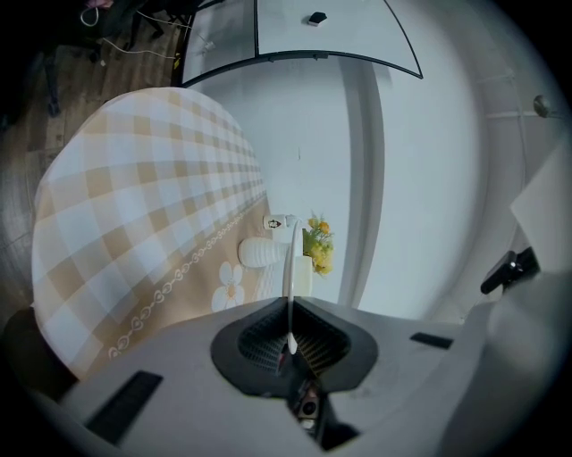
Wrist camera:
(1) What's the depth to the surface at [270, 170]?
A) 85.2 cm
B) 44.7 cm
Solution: A)
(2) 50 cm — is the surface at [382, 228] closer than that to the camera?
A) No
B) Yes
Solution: A)
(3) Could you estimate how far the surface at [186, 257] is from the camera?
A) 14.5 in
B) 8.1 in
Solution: B)
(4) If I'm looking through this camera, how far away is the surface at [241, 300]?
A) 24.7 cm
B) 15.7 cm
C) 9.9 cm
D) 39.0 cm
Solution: D)
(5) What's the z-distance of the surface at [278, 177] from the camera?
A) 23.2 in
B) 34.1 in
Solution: B)
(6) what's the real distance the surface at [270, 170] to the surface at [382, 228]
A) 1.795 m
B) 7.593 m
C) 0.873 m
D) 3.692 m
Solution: C)
